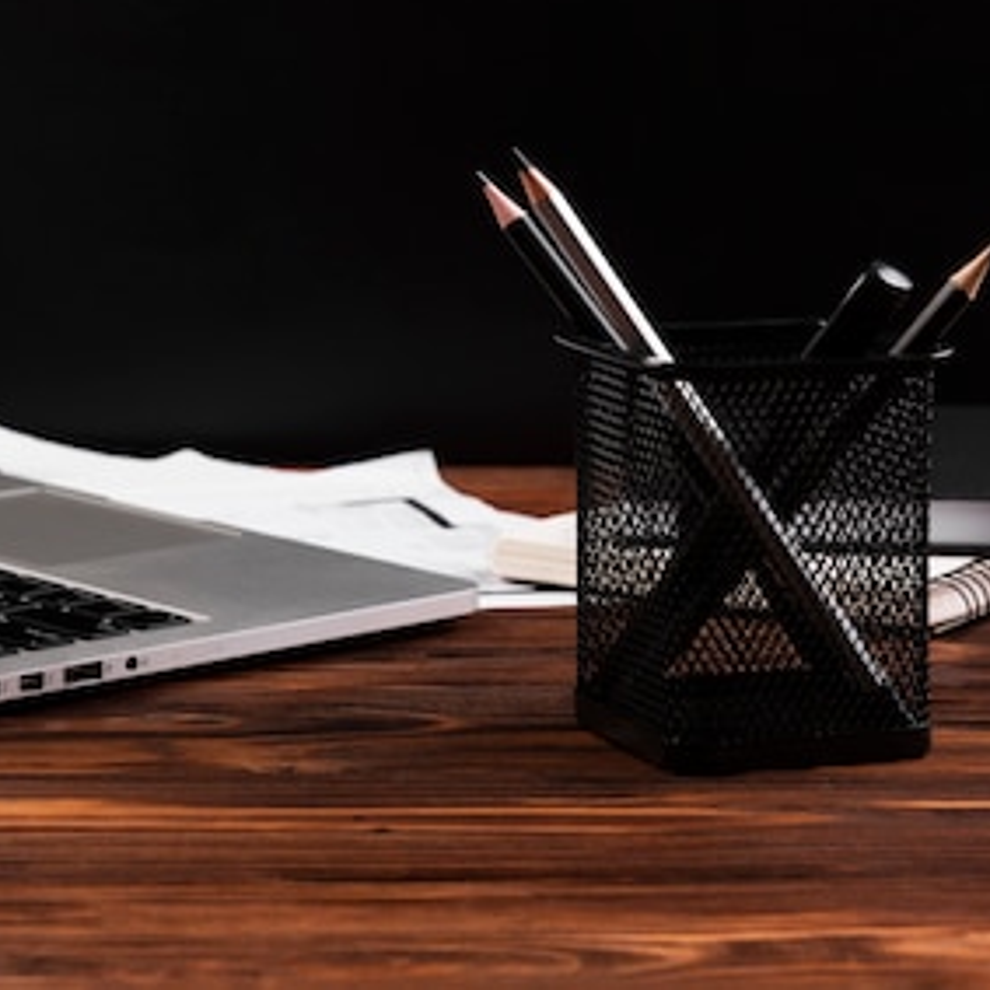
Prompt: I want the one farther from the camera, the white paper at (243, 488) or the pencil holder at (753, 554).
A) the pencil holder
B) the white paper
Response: B)

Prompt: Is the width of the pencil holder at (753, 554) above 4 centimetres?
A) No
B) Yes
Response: B)

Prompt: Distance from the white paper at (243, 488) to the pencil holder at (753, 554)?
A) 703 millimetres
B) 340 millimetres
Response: B)

